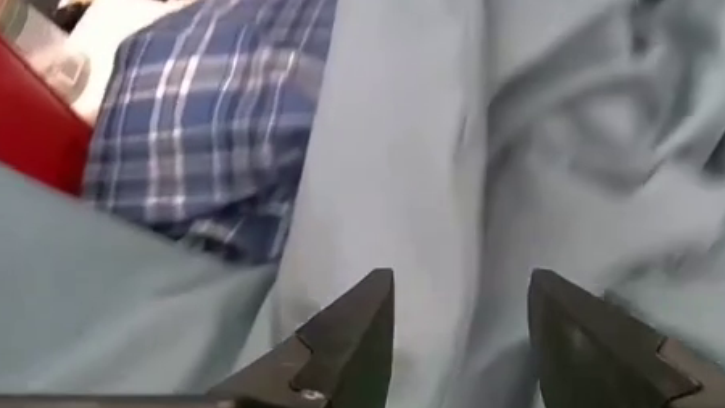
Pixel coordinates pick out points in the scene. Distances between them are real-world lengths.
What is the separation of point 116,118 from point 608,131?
282mm

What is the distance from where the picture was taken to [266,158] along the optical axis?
0.276 meters

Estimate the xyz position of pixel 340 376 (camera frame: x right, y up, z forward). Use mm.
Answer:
(-2, -21, 64)

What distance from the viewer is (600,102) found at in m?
0.257

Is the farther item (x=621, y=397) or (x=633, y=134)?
(x=633, y=134)

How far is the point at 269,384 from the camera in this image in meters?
0.062

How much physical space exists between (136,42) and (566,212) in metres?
0.291

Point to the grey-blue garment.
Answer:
(459, 315)

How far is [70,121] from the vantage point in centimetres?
40.3

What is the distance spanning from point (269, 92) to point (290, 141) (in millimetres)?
30

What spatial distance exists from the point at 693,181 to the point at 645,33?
90 mm

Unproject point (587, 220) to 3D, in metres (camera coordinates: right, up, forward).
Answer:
(0.111, -0.008, 0.248)

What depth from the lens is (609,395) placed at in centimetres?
7.1

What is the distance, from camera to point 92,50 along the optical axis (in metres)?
0.569

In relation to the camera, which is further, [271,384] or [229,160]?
[229,160]

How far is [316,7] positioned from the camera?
0.316 metres

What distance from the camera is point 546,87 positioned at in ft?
0.834

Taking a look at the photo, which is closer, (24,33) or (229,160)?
(229,160)
